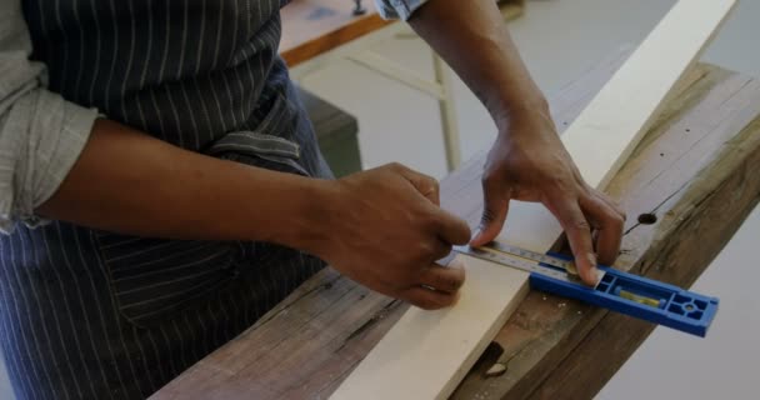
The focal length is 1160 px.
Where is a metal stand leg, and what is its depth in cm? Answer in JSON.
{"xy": [448, 114], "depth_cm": 239.7}
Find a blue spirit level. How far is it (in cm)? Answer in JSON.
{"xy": [606, 288], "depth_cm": 109.2}
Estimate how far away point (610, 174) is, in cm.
127.1
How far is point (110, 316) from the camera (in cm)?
113.7
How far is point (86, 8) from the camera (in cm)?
100.7
